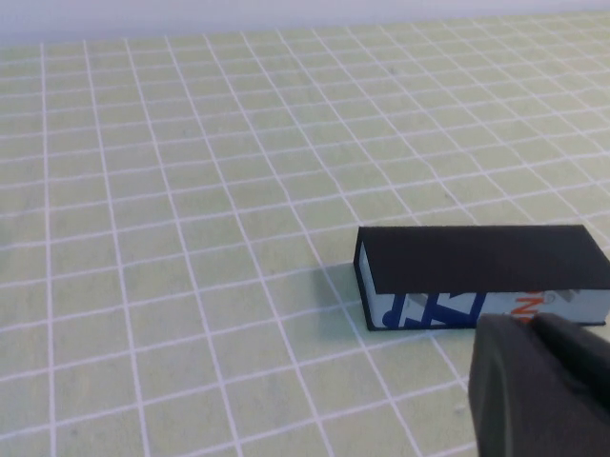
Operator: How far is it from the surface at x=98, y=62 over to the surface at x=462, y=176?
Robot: 43.6 cm.
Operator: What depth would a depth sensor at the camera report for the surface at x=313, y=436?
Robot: 33.0 cm.
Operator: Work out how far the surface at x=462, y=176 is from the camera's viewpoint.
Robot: 52.7 cm.
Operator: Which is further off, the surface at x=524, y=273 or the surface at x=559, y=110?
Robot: The surface at x=559, y=110.
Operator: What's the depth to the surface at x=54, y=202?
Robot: 47.9 cm.
